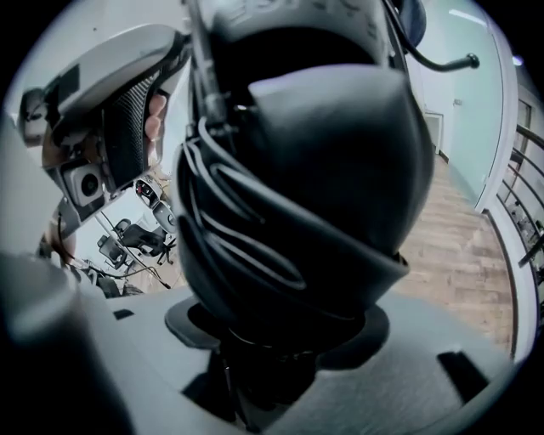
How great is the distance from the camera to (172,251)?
70.75 inches

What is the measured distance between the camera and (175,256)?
1724 mm

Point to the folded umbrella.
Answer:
(297, 187)
